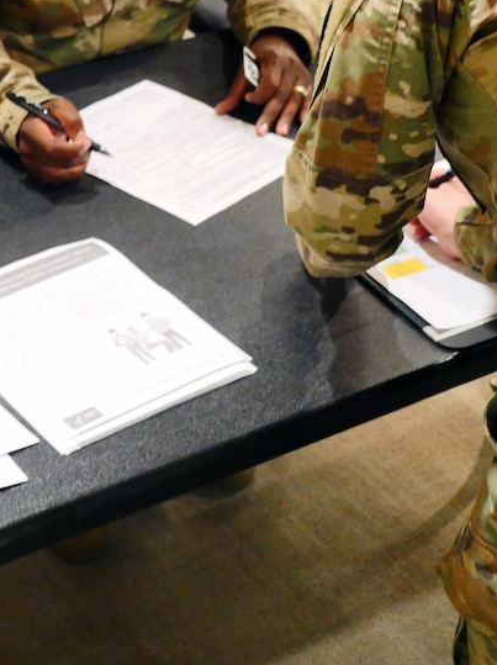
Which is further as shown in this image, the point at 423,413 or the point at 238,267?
the point at 423,413

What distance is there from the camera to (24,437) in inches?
48.1

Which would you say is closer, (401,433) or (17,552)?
(17,552)

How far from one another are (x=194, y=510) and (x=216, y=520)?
4 cm

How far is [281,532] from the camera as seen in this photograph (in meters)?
2.09

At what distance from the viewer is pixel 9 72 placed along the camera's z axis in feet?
5.32

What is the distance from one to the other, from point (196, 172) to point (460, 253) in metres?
0.35

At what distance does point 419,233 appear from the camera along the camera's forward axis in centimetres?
152

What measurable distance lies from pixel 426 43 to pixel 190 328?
41 cm

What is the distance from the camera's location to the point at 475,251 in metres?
1.42

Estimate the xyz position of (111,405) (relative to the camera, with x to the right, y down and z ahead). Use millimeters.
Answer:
(-127, 67, 1261)

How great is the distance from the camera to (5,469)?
1187mm

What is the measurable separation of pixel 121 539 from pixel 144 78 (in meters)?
0.71

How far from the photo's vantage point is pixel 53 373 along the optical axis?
1302mm

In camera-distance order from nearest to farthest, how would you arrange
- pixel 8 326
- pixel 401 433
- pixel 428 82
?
pixel 428 82, pixel 8 326, pixel 401 433

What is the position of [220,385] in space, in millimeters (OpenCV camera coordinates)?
(-27, 50, 1294)

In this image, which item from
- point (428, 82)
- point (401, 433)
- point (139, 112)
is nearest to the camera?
point (428, 82)

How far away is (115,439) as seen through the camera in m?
1.23

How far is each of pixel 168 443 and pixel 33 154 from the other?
49 centimetres

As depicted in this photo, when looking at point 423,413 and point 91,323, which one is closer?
point 91,323

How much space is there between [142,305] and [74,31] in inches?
23.9

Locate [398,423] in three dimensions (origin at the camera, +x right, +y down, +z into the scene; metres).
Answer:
(0.26, 0.15, 2.29)

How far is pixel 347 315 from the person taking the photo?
141cm
